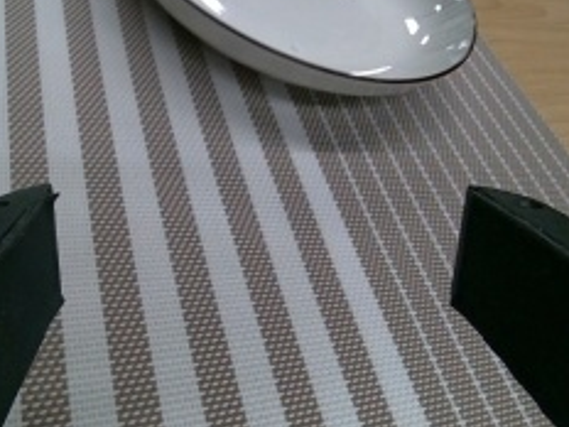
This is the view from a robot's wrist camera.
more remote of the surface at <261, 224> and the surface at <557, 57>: the surface at <557, 57>
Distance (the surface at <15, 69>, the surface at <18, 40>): 16 millimetres
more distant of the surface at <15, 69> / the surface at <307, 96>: the surface at <307, 96>
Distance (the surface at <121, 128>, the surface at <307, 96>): 87 millimetres
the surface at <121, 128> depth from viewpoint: 181 millimetres
